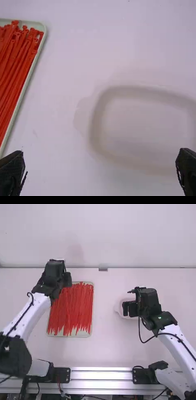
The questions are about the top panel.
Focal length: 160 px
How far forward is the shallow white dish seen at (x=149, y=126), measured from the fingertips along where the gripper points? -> Around 6.5 inches forward.
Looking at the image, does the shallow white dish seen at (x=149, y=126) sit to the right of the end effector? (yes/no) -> Yes
